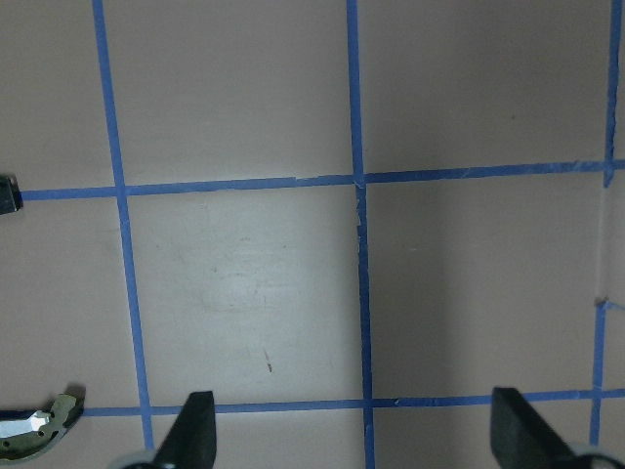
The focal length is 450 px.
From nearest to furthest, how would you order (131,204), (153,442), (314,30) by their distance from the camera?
(314,30) → (131,204) → (153,442)

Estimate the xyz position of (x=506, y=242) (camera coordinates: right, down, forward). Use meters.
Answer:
(0.192, 0.006, 0.455)

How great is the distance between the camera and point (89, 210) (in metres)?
0.461

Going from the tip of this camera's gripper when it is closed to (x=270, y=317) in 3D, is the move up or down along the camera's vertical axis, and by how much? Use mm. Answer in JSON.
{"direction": "down", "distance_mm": 27}

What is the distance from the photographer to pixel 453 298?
0.466 m

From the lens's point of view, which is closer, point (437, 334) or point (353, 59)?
point (353, 59)

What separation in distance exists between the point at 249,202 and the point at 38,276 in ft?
0.775

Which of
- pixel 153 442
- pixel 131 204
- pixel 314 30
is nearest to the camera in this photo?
pixel 314 30

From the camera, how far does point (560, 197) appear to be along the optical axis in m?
0.446

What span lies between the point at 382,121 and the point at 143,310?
12.30 inches

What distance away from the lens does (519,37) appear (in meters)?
0.424

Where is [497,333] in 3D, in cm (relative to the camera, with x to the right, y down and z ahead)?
(19.0, 10.1, 47.1)

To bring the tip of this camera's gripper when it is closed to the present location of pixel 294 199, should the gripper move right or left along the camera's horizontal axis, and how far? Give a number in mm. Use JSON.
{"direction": "left", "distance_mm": 33}

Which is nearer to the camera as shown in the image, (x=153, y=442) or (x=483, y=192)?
(x=483, y=192)

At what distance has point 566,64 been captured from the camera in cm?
42.6

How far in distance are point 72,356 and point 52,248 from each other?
0.118 m

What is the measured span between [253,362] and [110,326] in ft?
0.510

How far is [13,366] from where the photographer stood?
490mm

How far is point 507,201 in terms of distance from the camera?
0.449 meters

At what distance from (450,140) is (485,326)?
195 mm

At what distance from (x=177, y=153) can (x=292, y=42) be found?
0.155 m

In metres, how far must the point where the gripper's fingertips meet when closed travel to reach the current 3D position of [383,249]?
0.308

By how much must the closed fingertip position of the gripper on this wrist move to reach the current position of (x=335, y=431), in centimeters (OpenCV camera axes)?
(1.0, 15.5, 33.2)

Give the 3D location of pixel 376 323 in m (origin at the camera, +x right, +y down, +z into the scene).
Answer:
(0.064, 0.091, 0.472)

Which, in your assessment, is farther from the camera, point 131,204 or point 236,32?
point 131,204

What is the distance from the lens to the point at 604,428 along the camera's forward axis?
1.588 feet

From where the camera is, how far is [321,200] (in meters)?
0.453
